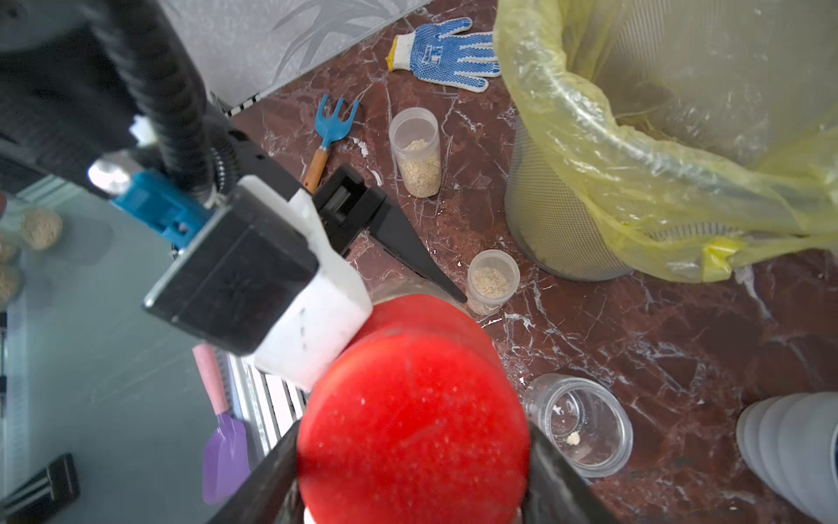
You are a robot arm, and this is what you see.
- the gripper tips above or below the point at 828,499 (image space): above
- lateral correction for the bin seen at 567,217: right
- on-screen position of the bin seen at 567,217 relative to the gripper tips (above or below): above
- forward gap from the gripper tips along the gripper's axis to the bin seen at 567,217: 204 millimetres
